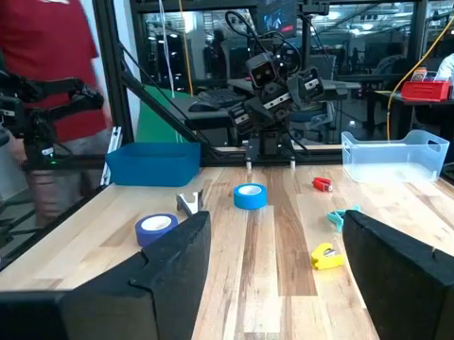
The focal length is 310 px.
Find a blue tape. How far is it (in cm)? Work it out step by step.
Pixel: (250, 193)
Endpoints: (234, 196), (266, 196)
Span in the image = 266 − 234 = 32 px
Physical span ≈ 5.8 cm
Distance = focal length × physical span ÷ span in the image = 310 × 5.8 ÷ 32 = 56.2 cm
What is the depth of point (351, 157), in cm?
64.6
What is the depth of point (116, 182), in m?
0.676
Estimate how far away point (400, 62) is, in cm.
349.9
